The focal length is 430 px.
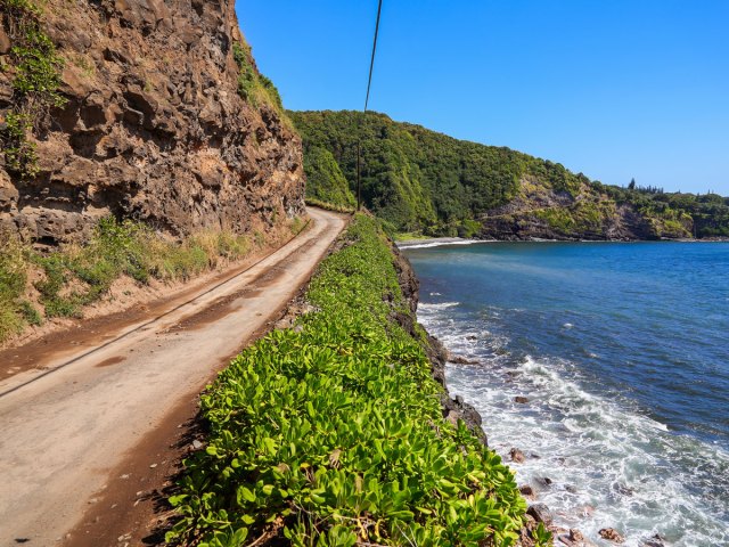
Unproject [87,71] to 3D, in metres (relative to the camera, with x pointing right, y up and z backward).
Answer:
(-8.58, 6.25, -13.26)

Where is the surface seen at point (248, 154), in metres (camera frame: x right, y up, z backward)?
(-6.88, 7.08, -25.52)

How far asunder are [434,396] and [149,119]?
15313mm

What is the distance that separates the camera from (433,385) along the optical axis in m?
6.57

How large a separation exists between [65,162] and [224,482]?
1249 centimetres

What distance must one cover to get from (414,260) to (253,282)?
46476mm

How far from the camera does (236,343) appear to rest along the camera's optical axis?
10.3 meters

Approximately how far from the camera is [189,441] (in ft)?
19.1

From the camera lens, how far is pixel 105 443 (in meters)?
5.79

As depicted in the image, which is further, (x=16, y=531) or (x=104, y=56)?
(x=104, y=56)

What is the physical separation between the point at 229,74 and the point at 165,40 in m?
6.44

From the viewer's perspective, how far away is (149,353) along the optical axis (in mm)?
9367

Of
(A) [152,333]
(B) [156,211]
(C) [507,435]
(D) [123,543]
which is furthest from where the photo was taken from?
(B) [156,211]

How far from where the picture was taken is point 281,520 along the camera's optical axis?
11.2 feet

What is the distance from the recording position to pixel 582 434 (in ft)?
44.7

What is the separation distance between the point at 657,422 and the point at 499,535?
1502cm

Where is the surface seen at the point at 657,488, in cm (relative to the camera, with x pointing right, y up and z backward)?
(758, -555, -1109)

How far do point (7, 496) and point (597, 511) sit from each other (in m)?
11.4

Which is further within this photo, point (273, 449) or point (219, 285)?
point (219, 285)

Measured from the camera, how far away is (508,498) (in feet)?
11.6

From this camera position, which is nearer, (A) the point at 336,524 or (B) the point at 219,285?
(A) the point at 336,524

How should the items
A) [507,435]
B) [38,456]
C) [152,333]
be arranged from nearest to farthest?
[38,456] < [152,333] < [507,435]

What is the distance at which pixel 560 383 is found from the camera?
57.6 feet
